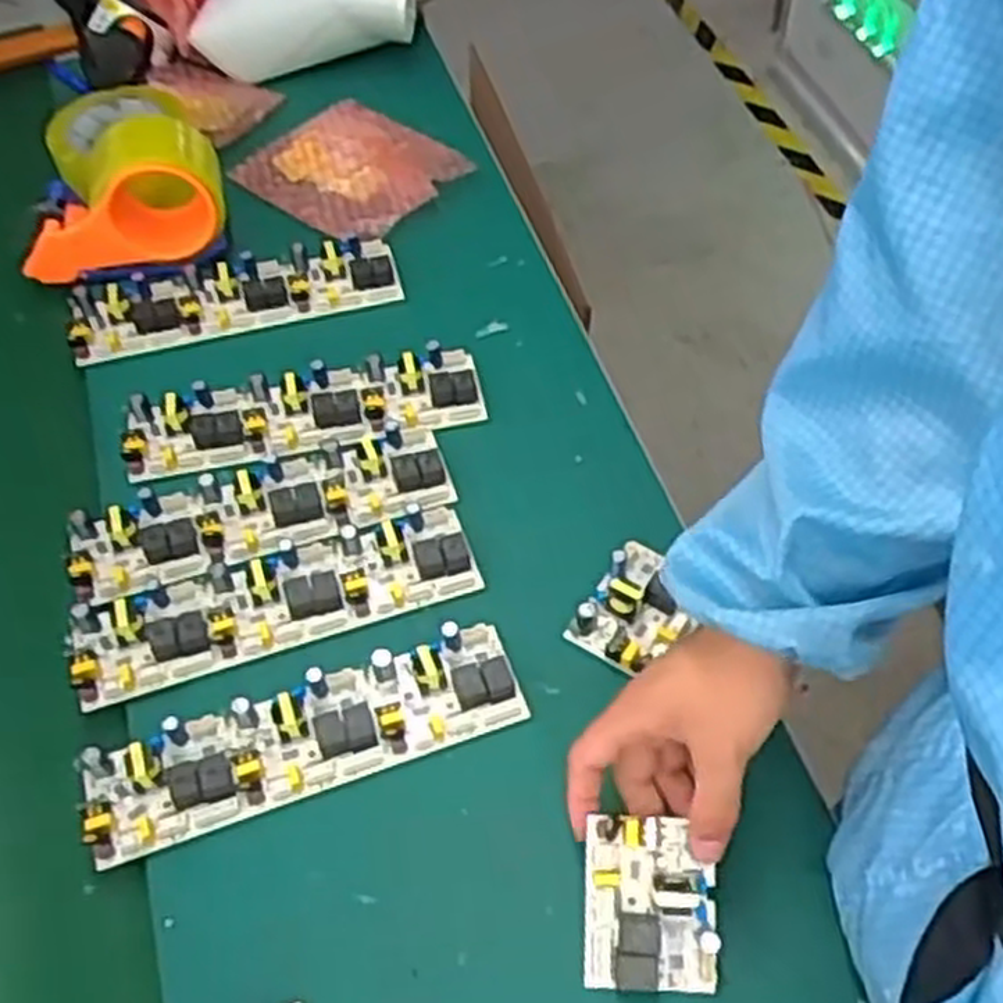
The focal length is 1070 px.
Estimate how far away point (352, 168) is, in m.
0.883
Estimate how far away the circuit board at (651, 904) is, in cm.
51.8
